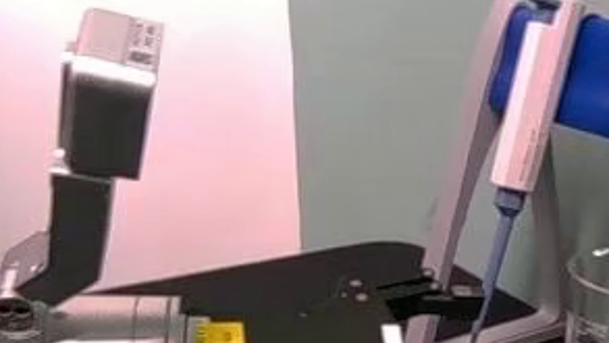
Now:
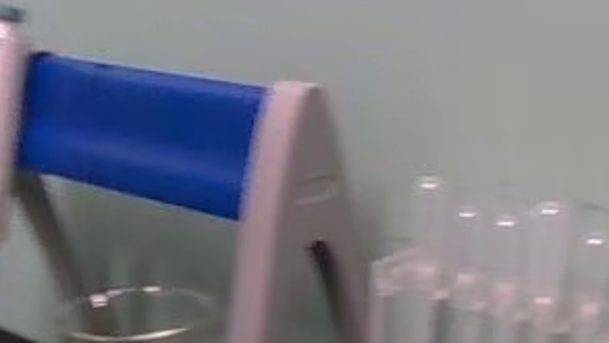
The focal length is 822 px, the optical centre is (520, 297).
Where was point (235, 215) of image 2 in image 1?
out of view
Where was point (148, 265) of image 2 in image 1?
out of view
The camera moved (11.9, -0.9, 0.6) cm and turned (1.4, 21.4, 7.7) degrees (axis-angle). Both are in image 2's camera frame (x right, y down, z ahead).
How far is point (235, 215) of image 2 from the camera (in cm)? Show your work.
In image 1: out of view, so can't triangulate
Depth ~ 41.2 cm
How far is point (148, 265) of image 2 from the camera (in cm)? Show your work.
In image 1: out of view, so can't triangulate
Depth ~ 63.0 cm
